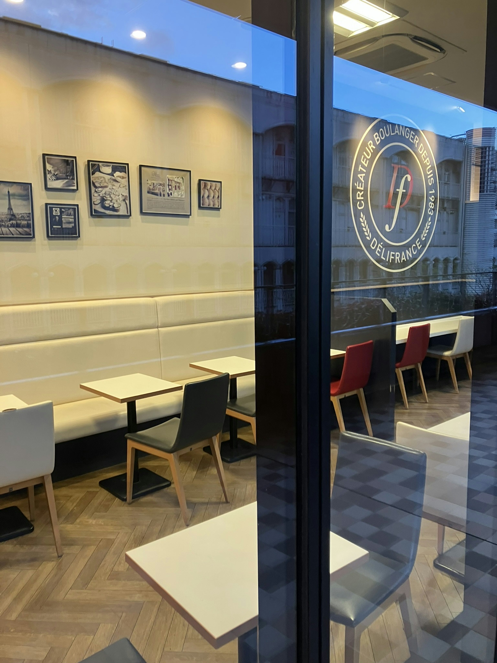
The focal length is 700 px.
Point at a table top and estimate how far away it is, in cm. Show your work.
Location: (219, 571)
Edges: (146, 579), (366, 557)
Size in pixels = sqrt((366 - 146)^2 + (579 - 557)^2) = 221 px
Actual size: about 77.0 cm
Depth = focal length * actual size / size in pixels = 700 * 77.0 / 221 = 243.9 cm
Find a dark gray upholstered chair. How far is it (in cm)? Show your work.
Location: (185, 433)
Edges: (128, 503), (228, 374)
Size in pixels = sqrt((228 - 128)^2 + (503 - 374)^2) = 163 px
Actual size: about 94.1 cm
Depth = focal length * actual size / size in pixels = 700 * 94.1 / 163 = 404.1 cm
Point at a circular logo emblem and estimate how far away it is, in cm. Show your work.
Location: (394, 193)
Edges: (393, 121), (395, 270)
Size in pixels = sqrt((395 - 393)^2 + (270 - 121)^2) = 149 px
Actual size: about 49.1 cm
Depth = focal length * actual size / size in pixels = 700 * 49.1 / 149 = 230.7 cm
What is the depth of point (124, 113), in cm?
349.3
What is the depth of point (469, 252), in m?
2.558
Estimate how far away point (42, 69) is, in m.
3.260
